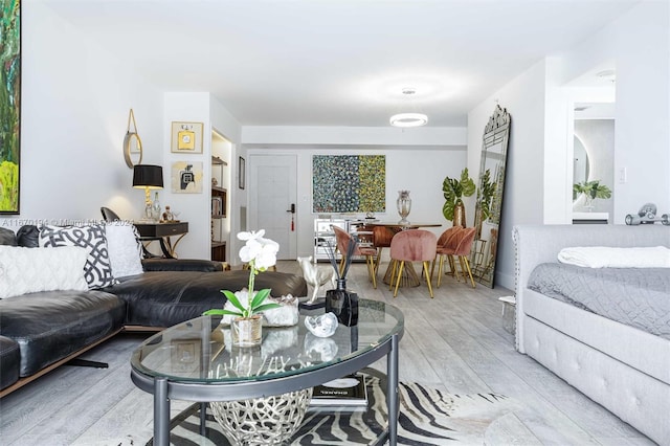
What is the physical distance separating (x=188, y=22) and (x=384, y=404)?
3.31 meters

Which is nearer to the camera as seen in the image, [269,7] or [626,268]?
[626,268]

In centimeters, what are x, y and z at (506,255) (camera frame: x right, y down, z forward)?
(207, 40, 496)

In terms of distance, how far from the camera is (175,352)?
4.11 feet

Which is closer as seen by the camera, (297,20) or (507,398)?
(507,398)

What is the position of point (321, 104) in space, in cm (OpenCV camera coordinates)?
(-19, -172, 595)

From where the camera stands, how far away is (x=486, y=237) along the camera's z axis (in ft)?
18.0

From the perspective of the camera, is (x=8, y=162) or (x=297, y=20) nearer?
(x=8, y=162)

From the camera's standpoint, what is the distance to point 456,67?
4.47 m

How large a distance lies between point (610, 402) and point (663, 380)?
1.06 feet

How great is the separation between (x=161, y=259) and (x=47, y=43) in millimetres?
1896

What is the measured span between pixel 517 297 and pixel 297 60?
3155 millimetres

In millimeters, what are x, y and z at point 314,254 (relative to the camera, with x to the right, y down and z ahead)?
(-404, 632, 8133)

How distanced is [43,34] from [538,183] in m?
4.64

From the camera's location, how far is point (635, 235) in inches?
101

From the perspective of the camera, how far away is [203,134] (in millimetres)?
5438

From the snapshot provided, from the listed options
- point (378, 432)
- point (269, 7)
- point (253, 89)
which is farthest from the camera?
point (253, 89)

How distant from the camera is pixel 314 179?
324 inches

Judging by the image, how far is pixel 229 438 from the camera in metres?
1.39

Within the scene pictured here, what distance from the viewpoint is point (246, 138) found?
7.46 meters

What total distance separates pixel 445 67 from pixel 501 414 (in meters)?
3.74

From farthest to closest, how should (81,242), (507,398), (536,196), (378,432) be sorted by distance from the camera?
(536,196)
(81,242)
(507,398)
(378,432)

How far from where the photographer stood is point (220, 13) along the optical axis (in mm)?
3277
